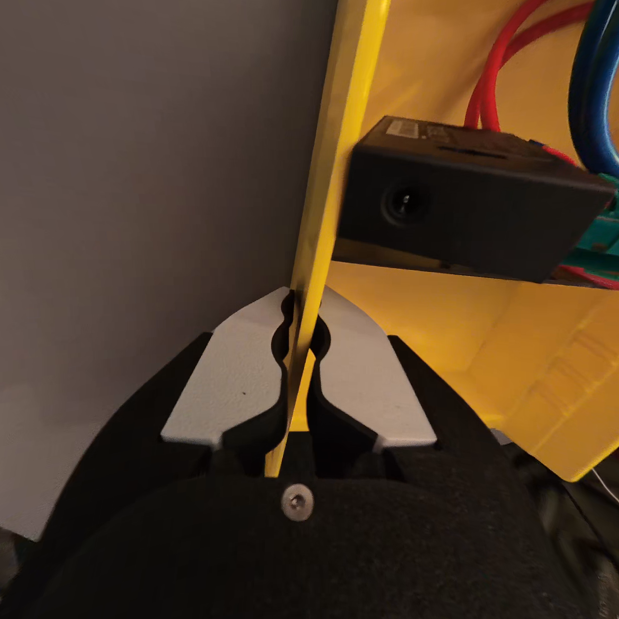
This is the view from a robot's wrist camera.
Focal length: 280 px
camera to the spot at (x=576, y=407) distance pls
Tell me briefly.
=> Around 196 mm.
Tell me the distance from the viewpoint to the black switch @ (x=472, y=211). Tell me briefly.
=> It's about 69 mm away.
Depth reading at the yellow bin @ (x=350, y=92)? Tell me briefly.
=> Roughly 70 mm from the viewpoint.
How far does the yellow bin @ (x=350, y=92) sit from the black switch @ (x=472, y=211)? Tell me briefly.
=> The distance is about 43 mm.
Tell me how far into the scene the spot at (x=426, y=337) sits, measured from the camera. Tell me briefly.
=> Maybe 241 mm.
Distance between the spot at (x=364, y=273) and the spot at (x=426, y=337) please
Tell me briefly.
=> About 88 mm apart.
